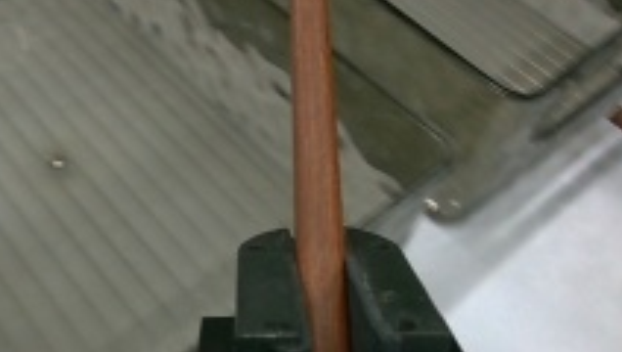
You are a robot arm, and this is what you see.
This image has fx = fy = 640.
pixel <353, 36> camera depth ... 10 inches
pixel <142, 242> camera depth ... 10 inches
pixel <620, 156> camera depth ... 12 inches
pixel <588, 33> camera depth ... 14 inches
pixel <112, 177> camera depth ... 10 inches
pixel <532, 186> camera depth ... 11 inches
